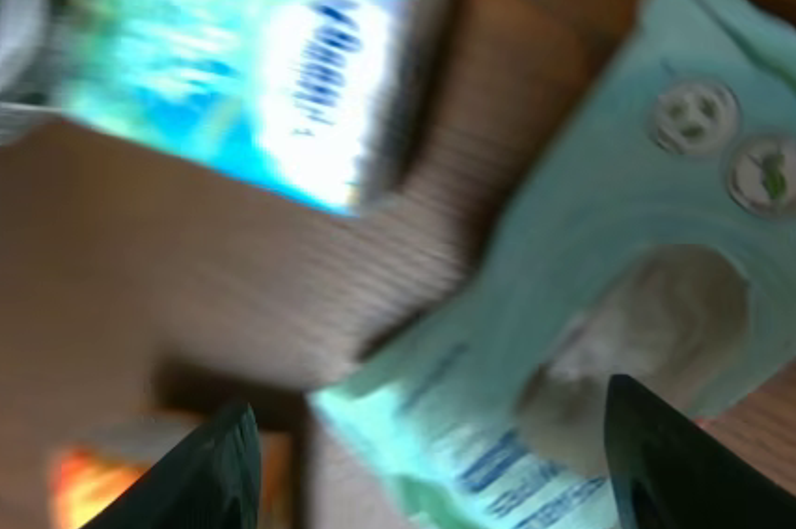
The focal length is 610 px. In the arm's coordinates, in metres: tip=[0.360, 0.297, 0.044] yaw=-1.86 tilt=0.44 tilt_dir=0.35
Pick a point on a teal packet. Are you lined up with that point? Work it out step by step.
Teal packet: at (737, 153)
Spot straight below the gripper: (442, 395)
Gap right in the picture ≈ 0.049 m
Gap up in the picture ≈ 0.045 m
Picture right, in the arm's axes = (cos(yaw), sin(yaw)) = (cos(-1.86), sin(-1.86)) = (-0.285, -0.958)
Picture up, in the arm's axes = (-sin(yaw), cos(yaw)) = (0.958, -0.285)
Move = gap right * picture right + gap up * picture up = 0.049 * (-0.285, -0.958) + 0.045 * (0.958, -0.285) = (0.029, -0.060) m
Target = tip + move = (0.360, 0.297) + (0.029, -0.060) = (0.389, 0.237) m
Length of the move = sqrt(0.029^2 + (-0.060)^2) = 0.067 m
Lined up (within 0.02 m)? 0.067 >= 0.02, so no
